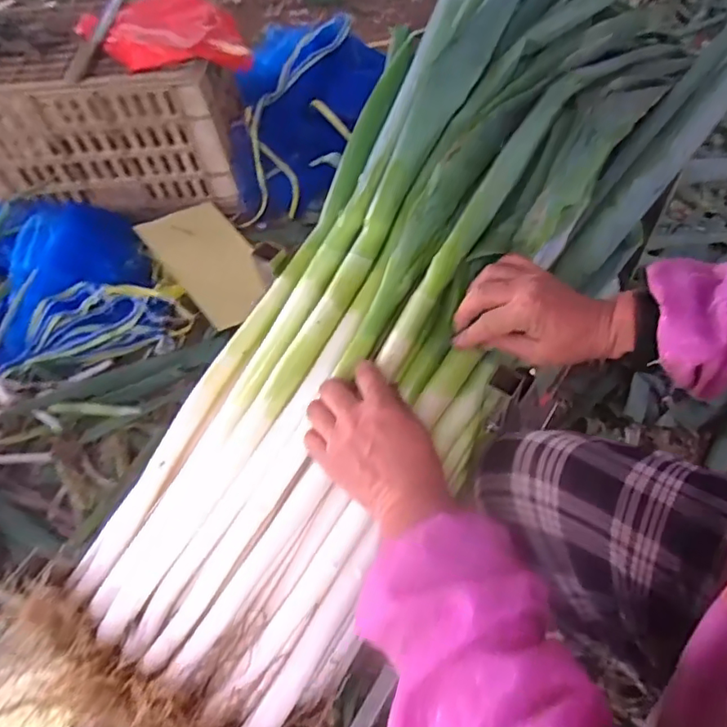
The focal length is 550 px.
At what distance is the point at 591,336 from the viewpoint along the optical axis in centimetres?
41.8

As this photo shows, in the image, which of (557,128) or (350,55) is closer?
(557,128)

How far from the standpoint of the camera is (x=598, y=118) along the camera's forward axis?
0.502 m

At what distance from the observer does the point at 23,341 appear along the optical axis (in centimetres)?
100.3

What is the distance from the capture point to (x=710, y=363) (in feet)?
1.204

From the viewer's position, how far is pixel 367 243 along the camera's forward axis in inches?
19.83

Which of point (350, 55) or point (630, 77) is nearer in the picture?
point (630, 77)

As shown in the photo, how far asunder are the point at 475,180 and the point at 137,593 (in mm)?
470

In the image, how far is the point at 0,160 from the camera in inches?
42.87

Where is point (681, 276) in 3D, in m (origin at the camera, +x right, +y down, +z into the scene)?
(0.247, -0.067, 0.397)

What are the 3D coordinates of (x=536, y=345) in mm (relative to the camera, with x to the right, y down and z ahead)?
(143, -15, 438)

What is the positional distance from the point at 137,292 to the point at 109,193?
297mm

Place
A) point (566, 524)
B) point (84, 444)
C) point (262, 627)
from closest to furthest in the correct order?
1. point (566, 524)
2. point (262, 627)
3. point (84, 444)

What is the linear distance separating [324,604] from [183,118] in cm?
91.3

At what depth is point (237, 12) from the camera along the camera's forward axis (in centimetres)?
177.1

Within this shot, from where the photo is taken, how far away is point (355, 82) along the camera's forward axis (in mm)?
1232

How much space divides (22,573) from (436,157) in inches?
20.35

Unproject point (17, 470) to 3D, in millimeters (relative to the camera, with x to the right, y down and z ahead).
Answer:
(-526, 163, 920)

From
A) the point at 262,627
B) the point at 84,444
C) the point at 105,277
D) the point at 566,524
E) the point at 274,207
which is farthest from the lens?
the point at 274,207

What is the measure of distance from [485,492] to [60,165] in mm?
1069

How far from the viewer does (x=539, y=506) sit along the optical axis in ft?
1.266

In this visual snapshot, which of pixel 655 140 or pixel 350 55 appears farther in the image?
pixel 350 55

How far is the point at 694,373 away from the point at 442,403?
0.681ft
